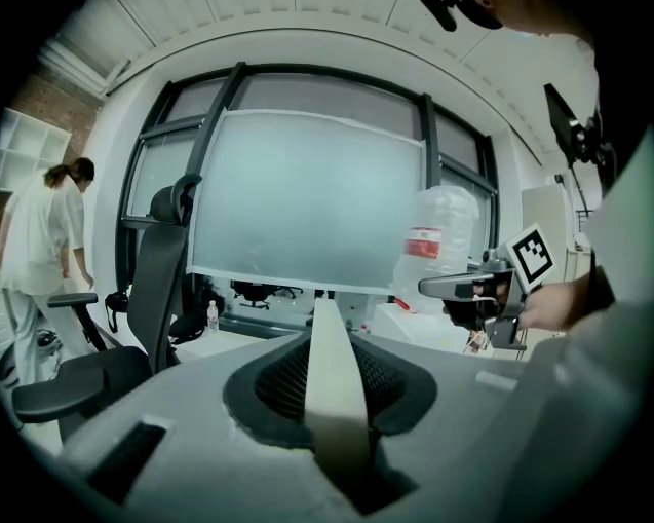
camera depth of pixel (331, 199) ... 38 in
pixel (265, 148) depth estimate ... 34 in
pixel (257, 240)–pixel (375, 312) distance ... 32 in
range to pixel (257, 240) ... 38 in
